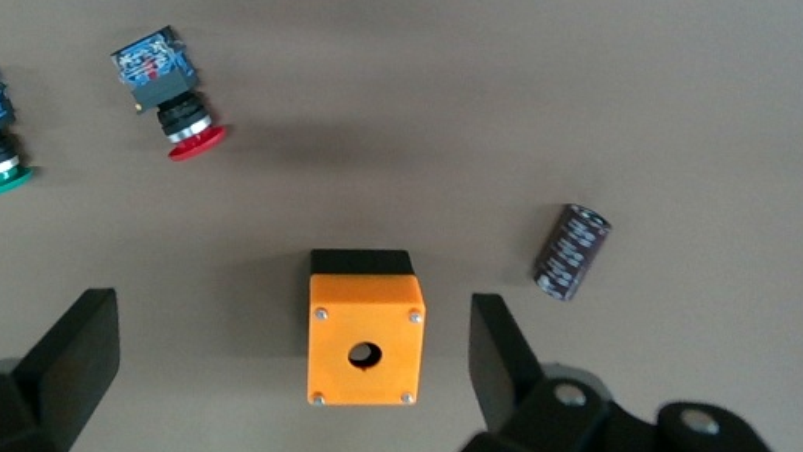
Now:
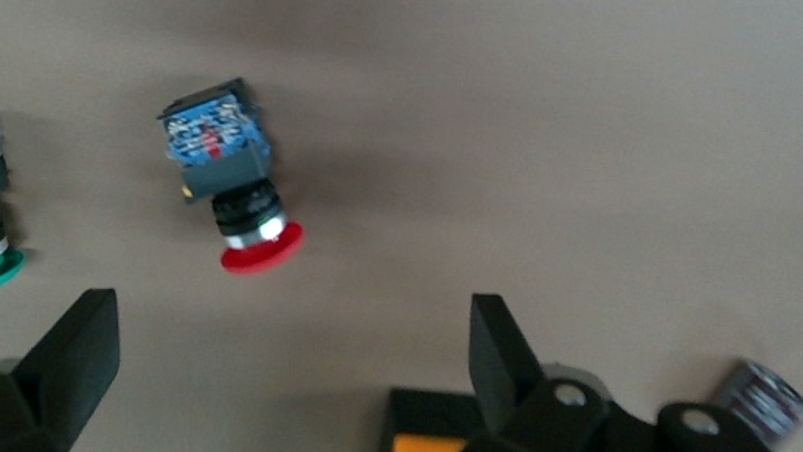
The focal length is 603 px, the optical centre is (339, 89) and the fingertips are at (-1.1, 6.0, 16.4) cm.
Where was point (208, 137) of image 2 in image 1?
[147, 64]
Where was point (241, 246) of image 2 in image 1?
[178, 140]
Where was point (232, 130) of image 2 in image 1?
[162, 58]
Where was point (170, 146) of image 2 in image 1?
[121, 74]
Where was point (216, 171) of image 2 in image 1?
[154, 88]
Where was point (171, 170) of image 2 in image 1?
[126, 94]
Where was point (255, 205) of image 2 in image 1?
[186, 111]
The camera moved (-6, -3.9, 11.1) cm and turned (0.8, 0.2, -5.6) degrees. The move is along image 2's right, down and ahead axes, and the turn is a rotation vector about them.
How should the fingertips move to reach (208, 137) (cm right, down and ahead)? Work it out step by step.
Same point in image 1: (147, 64)
Lens distortion: small
Without the rotation = (147, 64) rotated by (-0.8, -0.2, 5.6) degrees = (148, 54)
Disparity in y = 54 - 137 = -83 px
Pixels from centre = 54 - 89 = -35 px
Depth = (focal length * move down - pixels from centre * move ahead) / disparity = (603 * (-3.9) - (-35) * 11.1) / (-83) = (-2351.7 - (-388.5)) / (-83) = -1963.2 / (-83) = 23.7 cm
Right of the camera = (x - centre x) * depth / focal length = (208 - 339) * 23.7 / 603 = -5.1 cm
Down from the camera = (y - centre y) * depth / focal length = (137 - 89) * 23.7 / 603 = 1.9 cm
Offset = (right, down, depth) - fingertips = (-5.1, 1.9, 23.7) - (-1.1, 6.0, 16.4) = (-4.0, -4.1, 7.3) cm
If I closed now, would that point be between the fingertips? no
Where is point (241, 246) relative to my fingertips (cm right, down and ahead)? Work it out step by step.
Same point in image 1: (178, 140)
Lens distortion: small
Without the rotation = (178, 140) rotated by (-0.8, -0.2, 5.6) degrees = (171, 132)
Disparity in y = 132 - 246 = -114 px
Pixels from centre = 132 - 89 = 43 px
Depth = (focal length * move down - pixels from centre * move ahead) / disparity = (603 * (-3.9) - 43 * 11.1) / (-114) = (-2351.7 - 477.3) / (-114) = -2829 / (-114) = 24.8 cm
Right of the camera = (x - centre x) * depth / focal length = (241 - 339) * 24.8 / 603 = -4.0 cm
Down from the camera = (y - centre y) * depth / focal length = (246 - 89) * 24.8 / 603 = 6.5 cm
Offset = (right, down, depth) - fingertips = (-4.0, 6.5, 24.8) - (-1.1, 6.0, 16.4) = (-2.9, 0.5, 8.4) cm
If I closed now, would that point be between the fingertips? no
